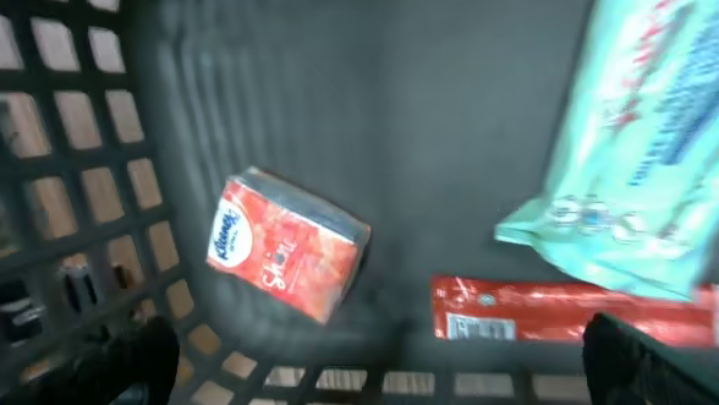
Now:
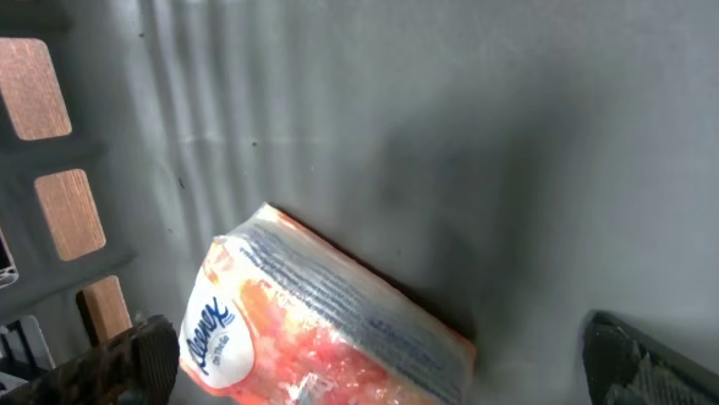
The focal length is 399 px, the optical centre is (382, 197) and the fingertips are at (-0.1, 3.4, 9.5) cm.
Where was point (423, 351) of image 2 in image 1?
[337, 220]
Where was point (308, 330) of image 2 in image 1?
[279, 214]
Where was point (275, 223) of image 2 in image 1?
[257, 174]
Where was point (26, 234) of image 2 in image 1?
[124, 194]
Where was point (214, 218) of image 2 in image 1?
[221, 184]
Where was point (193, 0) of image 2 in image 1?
[206, 64]
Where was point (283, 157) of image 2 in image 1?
[260, 146]
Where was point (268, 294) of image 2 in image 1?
[257, 200]
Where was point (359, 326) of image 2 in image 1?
[304, 210]
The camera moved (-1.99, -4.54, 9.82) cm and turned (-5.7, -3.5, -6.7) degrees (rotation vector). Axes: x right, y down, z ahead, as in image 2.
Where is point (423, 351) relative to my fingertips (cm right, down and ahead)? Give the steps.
Same point in image 1: (337, 220)
Lens distortion: small
Without the rotation = (337, 220) rotated by (5.7, 3.5, 6.7) degrees = (361, 176)
Shift in y = 176 - 351 = -175 px
Pixels from centre = 176 - 197 = -21 px
Depth = (focal length · move down - pixels from centre · move ahead) / shift = (399 · (-4.54) - (-21) · 9.82) / (-175) = (-1811.46 - (-206.22)) / (-175) = -1605.24 / (-175) = 9.2 cm
Right of the camera = (x - centre x) · depth / focal length = (423 - 382) · 9.2 / 399 = 0.9 cm
Down from the camera = (y - centre y) · depth / focal length = (351 - 197) · 9.2 / 399 = 3.6 cm
Offset = (right, down, depth) - fingertips = (0.9, 3.6, 9.2) - (-0.1, 3.4, 9.5) = (1.0, 0.2, -0.3) cm
Would the fingertips close on that exact spot? yes
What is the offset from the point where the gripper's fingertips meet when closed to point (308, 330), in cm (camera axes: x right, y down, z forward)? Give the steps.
Same point in image 1: (279, 214)
Lens distortion: small
Without the rotation = (279, 214) rotated by (5.7, 3.5, 6.7) degrees = (305, 164)
Shift in y = 164 - 330 = -166 px
Pixels from centre = 164 - 197 = -33 px
Depth = (focal length · move down - pixels from centre · move ahead) / shift = (399 · (-4.54) - (-33) · 9.82) / (-166) = (-1811.46 - (-324.06)) / (-166) = -1487.4 / (-166) = 9.0 cm
Right of the camera = (x - centre x) · depth / focal length = (308 - 382) · 9.0 / 399 = -1.7 cm
Down from the camera = (y - centre y) · depth / focal length = (330 - 197) · 9.0 / 399 = 3.0 cm
Offset = (right, down, depth) - fingertips = (-1.7, 3.0, 9.0) - (-0.1, 3.4, 9.5) = (-1.6, -0.4, -0.5) cm
Would the fingertips close on that exact spot? yes
